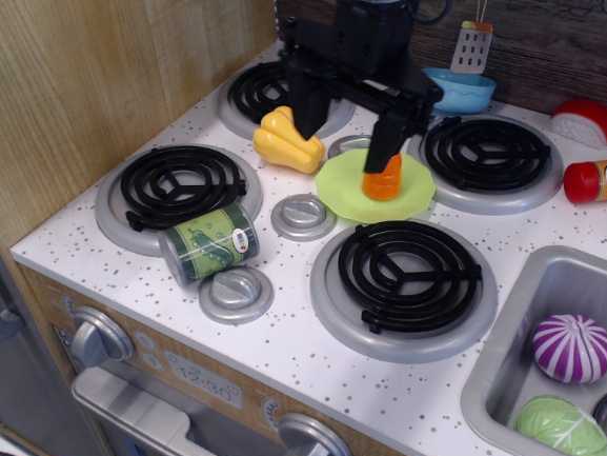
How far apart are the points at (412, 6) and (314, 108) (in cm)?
8.9
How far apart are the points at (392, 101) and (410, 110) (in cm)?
1.5
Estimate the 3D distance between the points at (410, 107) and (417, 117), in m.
0.007
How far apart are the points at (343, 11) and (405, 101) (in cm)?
5.9
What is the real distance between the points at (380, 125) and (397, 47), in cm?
4.4
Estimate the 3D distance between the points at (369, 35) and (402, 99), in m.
0.041
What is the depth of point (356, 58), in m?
0.343
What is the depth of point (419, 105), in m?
0.365
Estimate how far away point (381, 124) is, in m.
0.359
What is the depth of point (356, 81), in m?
0.369
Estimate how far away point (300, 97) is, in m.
0.379
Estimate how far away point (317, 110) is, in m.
0.406
